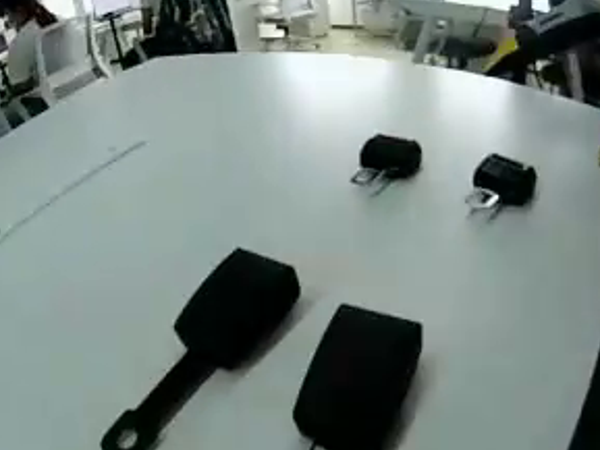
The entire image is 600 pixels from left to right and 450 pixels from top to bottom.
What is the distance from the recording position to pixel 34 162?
561 millimetres

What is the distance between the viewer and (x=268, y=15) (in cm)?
389.9

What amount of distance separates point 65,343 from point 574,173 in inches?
18.98

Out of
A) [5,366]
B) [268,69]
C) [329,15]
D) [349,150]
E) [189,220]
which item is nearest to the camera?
[5,366]

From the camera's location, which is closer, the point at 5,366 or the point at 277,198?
the point at 5,366

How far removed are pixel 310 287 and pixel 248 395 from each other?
0.292 feet

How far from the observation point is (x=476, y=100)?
0.547m

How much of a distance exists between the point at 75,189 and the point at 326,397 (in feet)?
1.299

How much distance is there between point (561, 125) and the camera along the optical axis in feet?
1.592

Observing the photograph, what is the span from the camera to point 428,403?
211 millimetres

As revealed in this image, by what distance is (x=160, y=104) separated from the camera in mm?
641

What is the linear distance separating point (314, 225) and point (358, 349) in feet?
0.490

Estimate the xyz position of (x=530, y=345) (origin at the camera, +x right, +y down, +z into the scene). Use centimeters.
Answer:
(14.0, 6.7, 23.2)

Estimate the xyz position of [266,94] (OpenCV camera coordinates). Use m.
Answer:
(-0.046, -0.188, 0.610)

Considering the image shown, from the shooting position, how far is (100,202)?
0.423 m

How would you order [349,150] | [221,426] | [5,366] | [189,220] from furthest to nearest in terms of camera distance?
[349,150], [189,220], [5,366], [221,426]

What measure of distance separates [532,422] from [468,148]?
0.306m

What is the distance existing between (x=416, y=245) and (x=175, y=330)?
17.8 cm

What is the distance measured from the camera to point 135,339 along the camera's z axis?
0.268 metres

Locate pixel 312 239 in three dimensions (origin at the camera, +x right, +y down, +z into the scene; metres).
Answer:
(0.009, 0.011, 0.331)

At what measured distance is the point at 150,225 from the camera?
37.4 cm

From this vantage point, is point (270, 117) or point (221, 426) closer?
point (221, 426)

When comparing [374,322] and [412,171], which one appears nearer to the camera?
[374,322]
